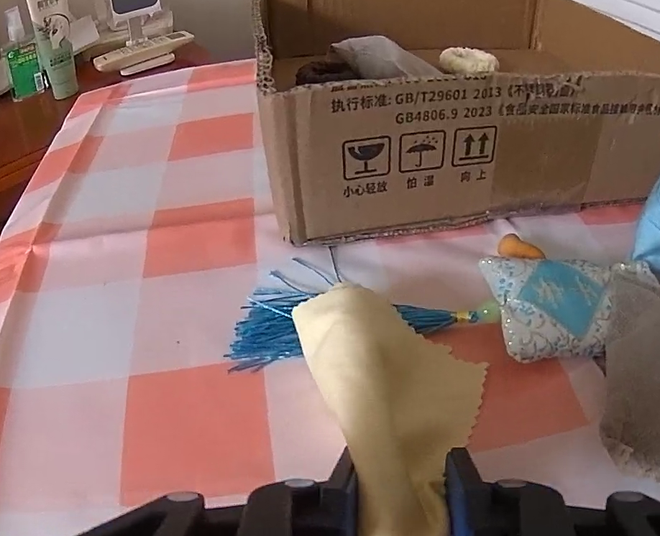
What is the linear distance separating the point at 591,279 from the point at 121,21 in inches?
25.40

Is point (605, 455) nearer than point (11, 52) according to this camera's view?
Yes

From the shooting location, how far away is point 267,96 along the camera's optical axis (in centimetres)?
19.5

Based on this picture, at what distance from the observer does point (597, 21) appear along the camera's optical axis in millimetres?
341

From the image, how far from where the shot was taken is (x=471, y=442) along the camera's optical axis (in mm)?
164

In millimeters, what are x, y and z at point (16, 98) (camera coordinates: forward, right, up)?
(608, -425, 235)

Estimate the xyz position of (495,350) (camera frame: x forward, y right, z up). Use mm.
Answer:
(192, 61, -31)

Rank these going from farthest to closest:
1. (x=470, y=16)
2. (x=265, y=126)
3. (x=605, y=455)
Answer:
1. (x=470, y=16)
2. (x=265, y=126)
3. (x=605, y=455)

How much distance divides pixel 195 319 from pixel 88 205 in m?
0.123

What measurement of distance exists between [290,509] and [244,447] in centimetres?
8.7

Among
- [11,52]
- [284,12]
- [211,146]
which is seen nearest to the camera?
[211,146]

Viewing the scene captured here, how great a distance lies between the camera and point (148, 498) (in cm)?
15.6

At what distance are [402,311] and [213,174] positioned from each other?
0.153m

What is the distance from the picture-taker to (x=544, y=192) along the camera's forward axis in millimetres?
246

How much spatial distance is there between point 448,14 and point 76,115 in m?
0.319

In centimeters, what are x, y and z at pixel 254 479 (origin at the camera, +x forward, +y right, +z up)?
(16.1, -2.6, -6.6)

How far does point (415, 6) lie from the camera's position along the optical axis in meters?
0.405

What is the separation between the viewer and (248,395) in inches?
7.35

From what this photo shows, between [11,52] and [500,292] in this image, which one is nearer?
[500,292]

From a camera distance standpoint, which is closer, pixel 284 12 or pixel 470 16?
pixel 284 12

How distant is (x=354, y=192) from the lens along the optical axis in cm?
22.8

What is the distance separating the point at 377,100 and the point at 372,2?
9.78 inches

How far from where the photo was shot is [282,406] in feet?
0.597
